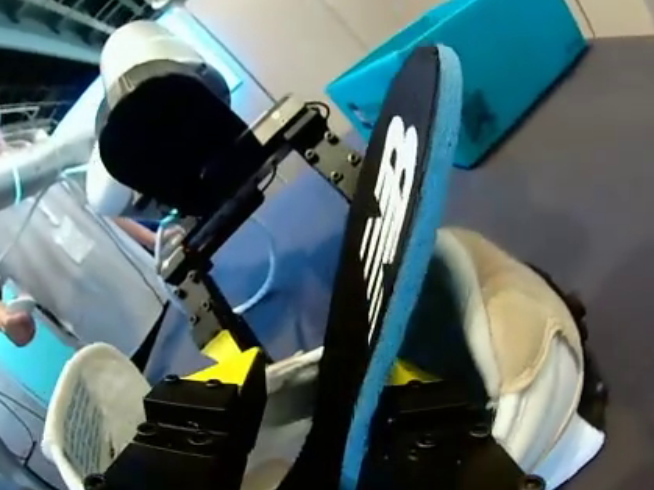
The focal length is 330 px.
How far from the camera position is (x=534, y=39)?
0.274 metres

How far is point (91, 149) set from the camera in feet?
1.723

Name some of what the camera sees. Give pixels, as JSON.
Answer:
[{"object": "insole", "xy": [380, 253]}]

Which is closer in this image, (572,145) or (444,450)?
(444,450)

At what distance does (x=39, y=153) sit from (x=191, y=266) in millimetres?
566

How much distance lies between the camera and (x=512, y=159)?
27.6 cm

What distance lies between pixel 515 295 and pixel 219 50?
2038 millimetres

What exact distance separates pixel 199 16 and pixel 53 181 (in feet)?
5.417

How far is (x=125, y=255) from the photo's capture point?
0.808m

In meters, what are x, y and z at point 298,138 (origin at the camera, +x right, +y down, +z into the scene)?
(-0.014, -0.056, 0.164)

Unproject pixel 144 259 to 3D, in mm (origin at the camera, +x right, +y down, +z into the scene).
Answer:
(-531, 48, 856)

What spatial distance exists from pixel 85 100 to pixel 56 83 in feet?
17.424

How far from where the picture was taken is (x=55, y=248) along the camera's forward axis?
25.18 inches

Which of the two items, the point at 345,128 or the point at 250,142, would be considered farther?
the point at 345,128

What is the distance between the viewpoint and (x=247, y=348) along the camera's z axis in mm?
151

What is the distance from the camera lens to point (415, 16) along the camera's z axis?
65.17 inches

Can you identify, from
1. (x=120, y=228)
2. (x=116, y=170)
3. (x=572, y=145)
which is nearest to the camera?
(x=116, y=170)

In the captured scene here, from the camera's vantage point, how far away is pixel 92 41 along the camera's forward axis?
162.57 inches
